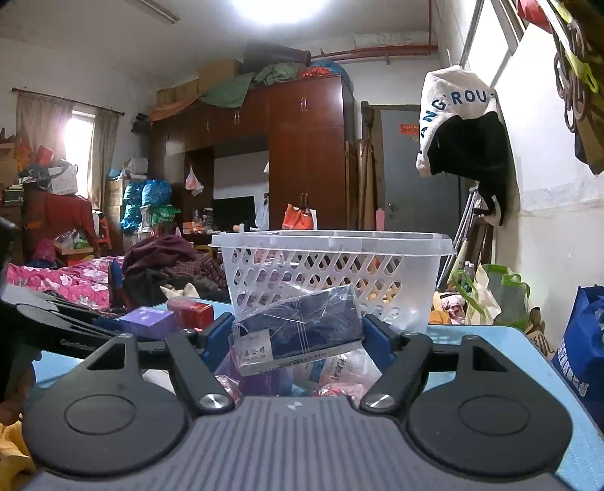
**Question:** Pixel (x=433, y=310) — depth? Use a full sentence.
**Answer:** The estimated depth of pixel (x=433, y=310) from the camera is 3.5 ft.

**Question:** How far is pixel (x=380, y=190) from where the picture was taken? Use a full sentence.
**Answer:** From where the picture was taken, pixel (x=380, y=190) is about 8.9 ft away.

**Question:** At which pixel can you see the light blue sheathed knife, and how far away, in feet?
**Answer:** I can't find the light blue sheathed knife in this picture.

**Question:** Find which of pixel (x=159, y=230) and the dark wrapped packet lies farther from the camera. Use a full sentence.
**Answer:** Ranking pixel (x=159, y=230) and the dark wrapped packet by depth, the farther comes out as pixel (x=159, y=230).

